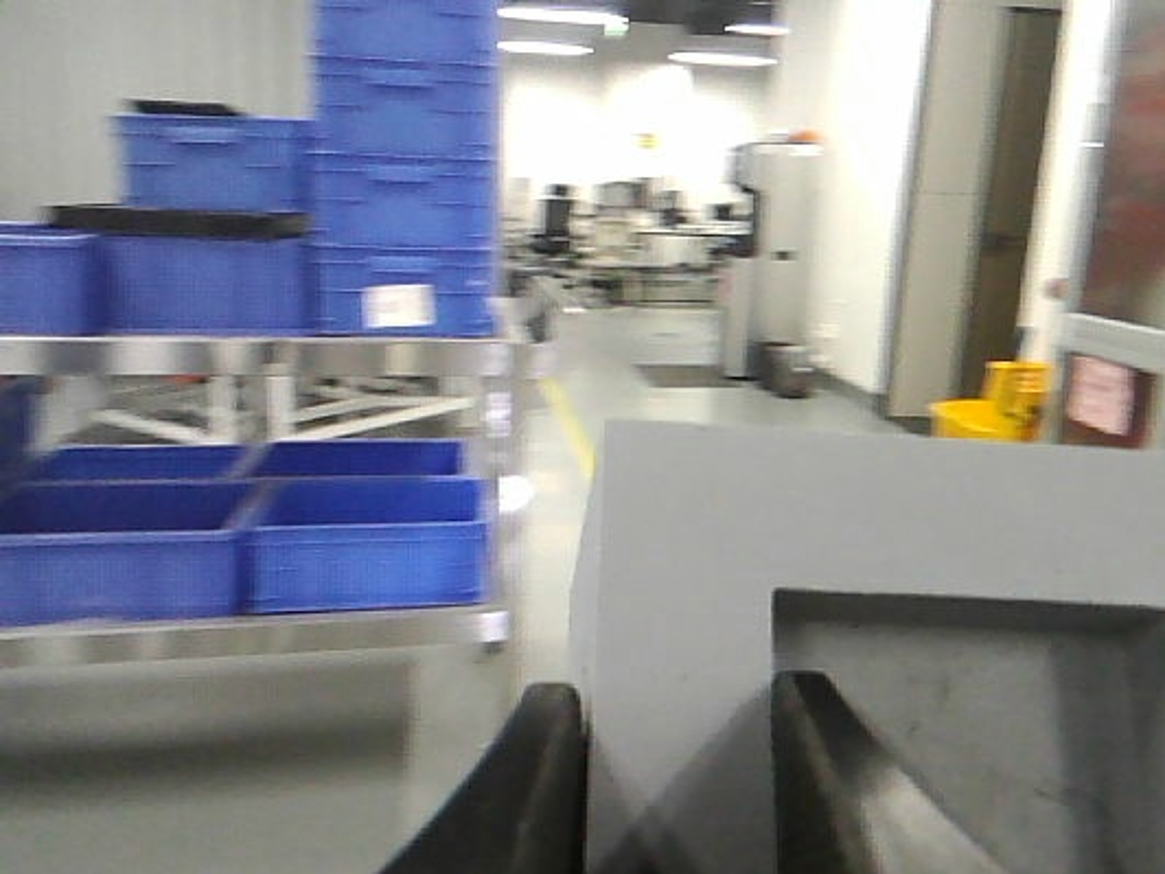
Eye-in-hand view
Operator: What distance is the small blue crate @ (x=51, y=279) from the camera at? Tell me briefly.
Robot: 1.75 metres or so.
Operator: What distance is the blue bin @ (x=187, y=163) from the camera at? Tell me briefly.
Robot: 1.89 metres or so.
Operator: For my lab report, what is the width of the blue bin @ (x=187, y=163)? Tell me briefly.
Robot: Probably around 0.15 metres.
